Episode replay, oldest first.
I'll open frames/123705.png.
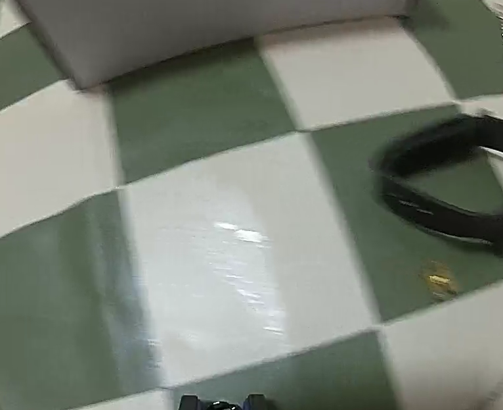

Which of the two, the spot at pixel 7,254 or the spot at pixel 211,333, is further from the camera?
spot at pixel 7,254

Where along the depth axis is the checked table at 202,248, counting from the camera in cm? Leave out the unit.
14.3

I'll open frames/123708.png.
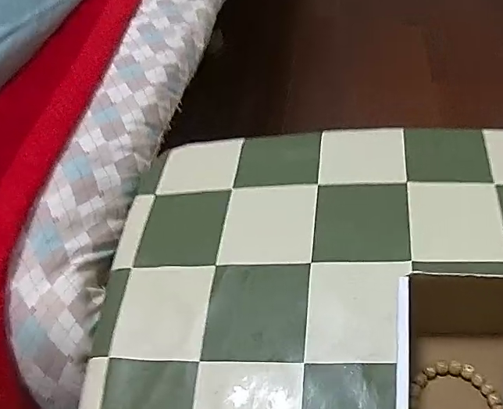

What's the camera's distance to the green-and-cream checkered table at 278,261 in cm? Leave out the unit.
36.5

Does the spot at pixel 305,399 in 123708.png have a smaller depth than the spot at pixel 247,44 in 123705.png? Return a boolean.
False

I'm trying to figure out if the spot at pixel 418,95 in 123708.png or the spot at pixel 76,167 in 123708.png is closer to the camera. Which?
spot at pixel 76,167 in 123708.png

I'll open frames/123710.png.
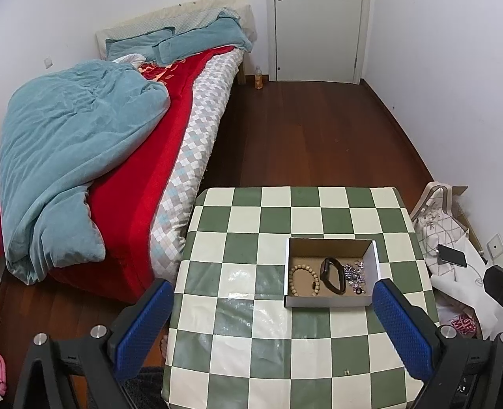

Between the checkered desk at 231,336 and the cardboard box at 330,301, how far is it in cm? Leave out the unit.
20.0

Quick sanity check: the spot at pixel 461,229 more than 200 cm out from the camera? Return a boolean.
False

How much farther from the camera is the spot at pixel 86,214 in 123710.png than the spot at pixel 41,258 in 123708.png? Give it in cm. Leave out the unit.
9.6

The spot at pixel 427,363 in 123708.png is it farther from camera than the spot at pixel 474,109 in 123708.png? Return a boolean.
False

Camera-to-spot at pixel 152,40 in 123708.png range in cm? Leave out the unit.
65.3

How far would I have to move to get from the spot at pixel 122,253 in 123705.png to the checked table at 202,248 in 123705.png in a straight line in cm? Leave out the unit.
3.1

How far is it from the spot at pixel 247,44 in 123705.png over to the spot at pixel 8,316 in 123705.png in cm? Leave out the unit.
16.2

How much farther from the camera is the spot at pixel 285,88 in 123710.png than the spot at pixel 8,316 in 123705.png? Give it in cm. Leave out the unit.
192.7

